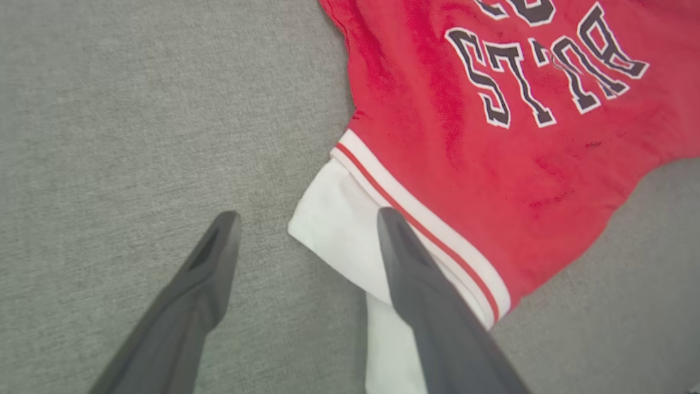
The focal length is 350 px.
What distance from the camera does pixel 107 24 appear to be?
0.193 metres

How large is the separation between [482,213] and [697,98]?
20.3 centimetres

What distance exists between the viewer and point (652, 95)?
24.9 cm

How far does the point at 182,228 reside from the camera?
0.164 meters

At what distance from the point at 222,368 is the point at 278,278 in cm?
4.7

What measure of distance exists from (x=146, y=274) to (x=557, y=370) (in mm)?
220

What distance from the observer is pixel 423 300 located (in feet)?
0.246

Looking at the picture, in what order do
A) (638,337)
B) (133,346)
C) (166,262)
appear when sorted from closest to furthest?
(133,346), (166,262), (638,337)

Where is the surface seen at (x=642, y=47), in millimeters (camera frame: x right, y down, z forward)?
(220, -113, 266)

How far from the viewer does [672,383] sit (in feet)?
0.703

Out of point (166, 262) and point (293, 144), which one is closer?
point (166, 262)

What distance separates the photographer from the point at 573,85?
0.243 m

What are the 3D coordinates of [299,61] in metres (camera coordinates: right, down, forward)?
(-0.031, -0.082, 0.209)

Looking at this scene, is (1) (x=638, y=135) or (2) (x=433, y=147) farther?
(1) (x=638, y=135)

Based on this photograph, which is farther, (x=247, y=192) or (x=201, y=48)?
(x=201, y=48)

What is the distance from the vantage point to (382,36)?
8.29 inches

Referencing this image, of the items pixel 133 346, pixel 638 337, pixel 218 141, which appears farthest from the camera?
pixel 638 337

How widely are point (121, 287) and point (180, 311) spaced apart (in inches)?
4.28

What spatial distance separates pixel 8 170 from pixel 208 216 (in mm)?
102

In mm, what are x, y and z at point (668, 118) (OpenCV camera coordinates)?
(214, -53, 239)

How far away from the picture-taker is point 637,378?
20.8 centimetres

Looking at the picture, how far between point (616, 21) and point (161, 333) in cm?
35.9

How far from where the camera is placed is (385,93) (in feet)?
0.655
